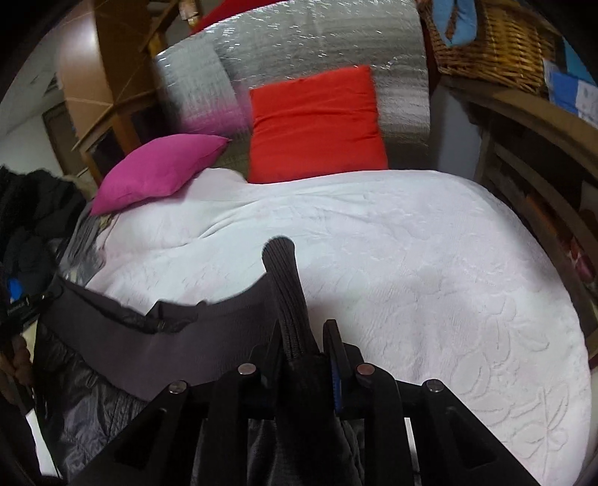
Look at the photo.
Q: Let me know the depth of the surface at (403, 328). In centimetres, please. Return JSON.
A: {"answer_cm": 22.6}
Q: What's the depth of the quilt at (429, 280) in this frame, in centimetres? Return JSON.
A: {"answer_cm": 26.0}
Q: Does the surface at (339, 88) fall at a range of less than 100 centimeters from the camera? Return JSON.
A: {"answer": true}
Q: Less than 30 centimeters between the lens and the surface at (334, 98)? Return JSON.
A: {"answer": false}
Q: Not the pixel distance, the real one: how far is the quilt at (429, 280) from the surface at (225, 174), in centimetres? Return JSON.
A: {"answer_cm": 55.0}
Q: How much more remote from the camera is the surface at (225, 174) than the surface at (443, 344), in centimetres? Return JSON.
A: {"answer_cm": 36.7}
